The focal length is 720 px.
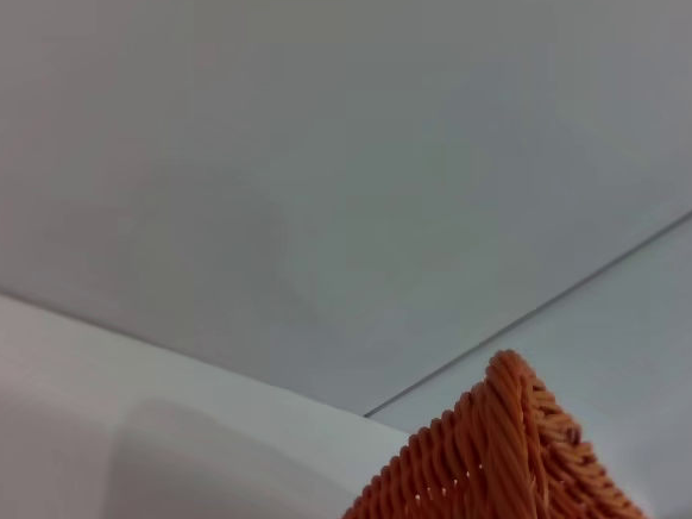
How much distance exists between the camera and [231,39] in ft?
0.785

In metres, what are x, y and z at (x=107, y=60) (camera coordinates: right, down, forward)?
(-0.077, -0.064, 0.234)

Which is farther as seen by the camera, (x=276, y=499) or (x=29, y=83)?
(x=276, y=499)

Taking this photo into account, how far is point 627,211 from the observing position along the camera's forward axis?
1.196ft

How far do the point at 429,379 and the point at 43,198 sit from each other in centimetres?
26.6

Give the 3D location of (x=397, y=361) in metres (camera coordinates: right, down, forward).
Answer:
(0.031, 0.060, 0.429)

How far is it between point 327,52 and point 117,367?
0.571 feet

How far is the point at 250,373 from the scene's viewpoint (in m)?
0.399

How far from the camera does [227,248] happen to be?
316mm

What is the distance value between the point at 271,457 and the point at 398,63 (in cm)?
21.5

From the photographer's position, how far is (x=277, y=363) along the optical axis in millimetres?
399

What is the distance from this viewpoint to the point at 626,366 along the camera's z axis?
0.502m

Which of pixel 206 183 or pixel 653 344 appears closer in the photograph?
pixel 206 183

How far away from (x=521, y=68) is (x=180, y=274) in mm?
168

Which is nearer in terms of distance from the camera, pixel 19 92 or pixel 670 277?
pixel 19 92

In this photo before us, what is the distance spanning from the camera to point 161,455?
12.59 inches

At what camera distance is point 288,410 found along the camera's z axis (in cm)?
41.3

